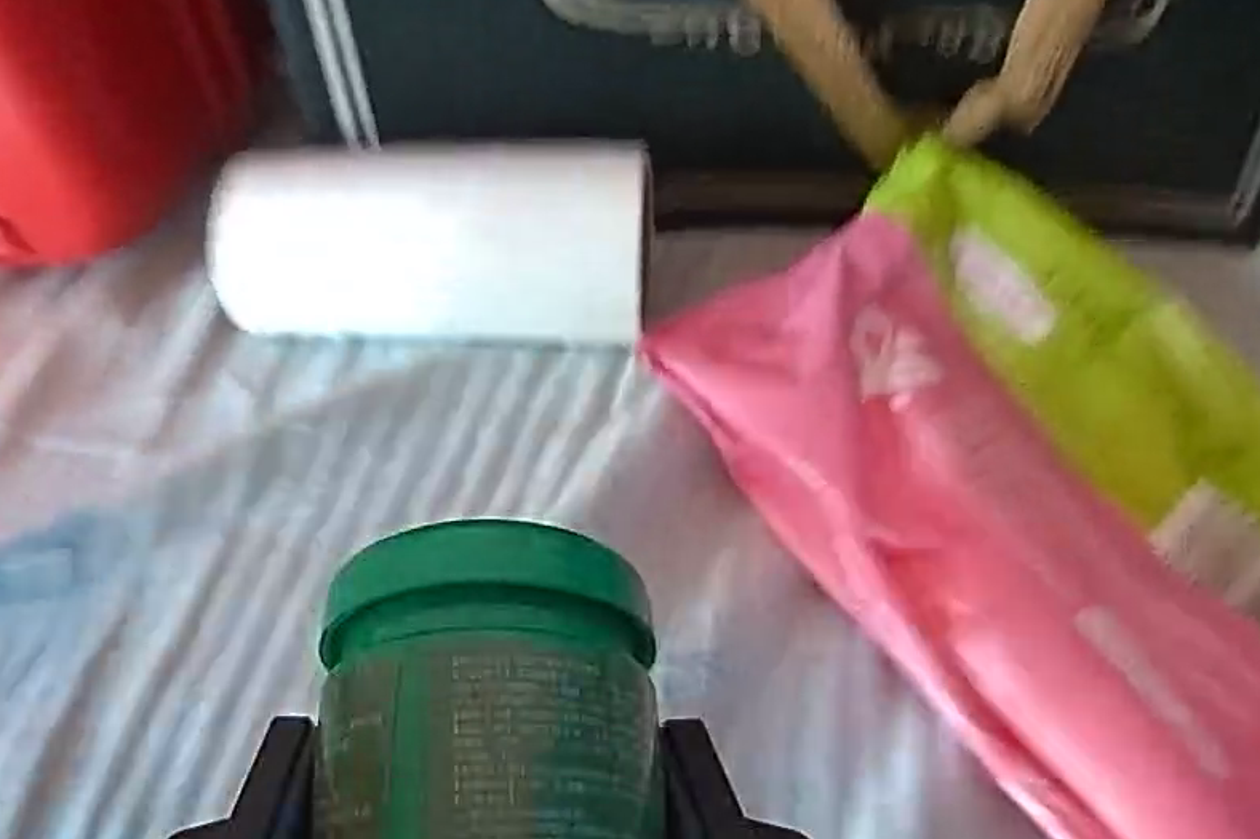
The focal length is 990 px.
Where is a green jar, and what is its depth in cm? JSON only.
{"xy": [485, 740], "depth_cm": 9.6}
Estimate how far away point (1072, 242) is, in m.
0.19
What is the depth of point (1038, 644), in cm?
14.8
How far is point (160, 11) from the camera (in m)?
0.22
